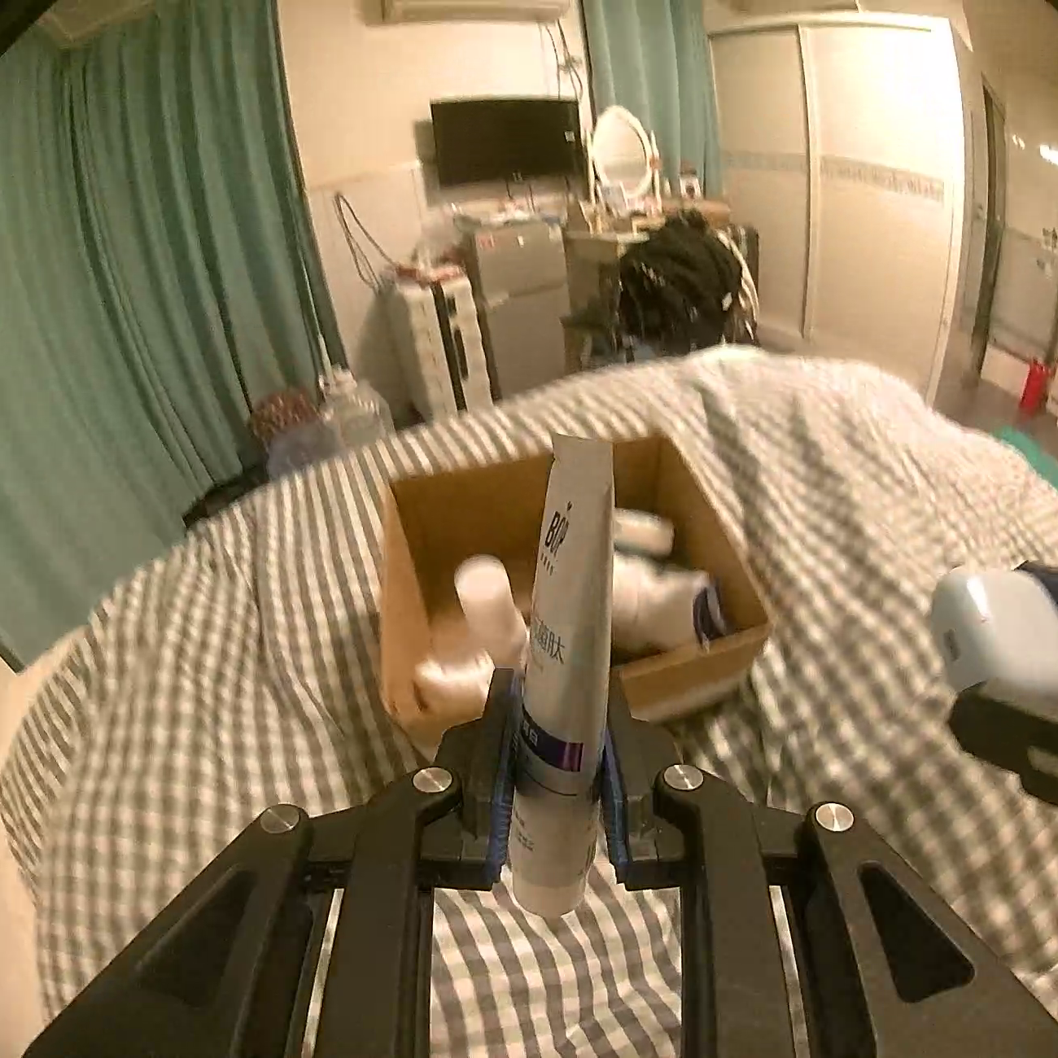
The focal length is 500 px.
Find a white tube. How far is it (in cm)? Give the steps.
Position in the image: (564, 710)
Edge pixels: (526, 674), (607, 682)
Apparent size = sqrt((607 - 526)**2 + (682 - 674)**2) = 81 px
Real size ~ 1.5 cm
Depth = focal length * real size / apparent size = 500 * 1.5 / 81 = 9.3 cm
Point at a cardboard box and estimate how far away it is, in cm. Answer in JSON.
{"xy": [442, 519], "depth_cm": 38.5}
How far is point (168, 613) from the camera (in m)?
0.303
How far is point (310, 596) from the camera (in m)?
0.398
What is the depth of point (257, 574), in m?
0.409
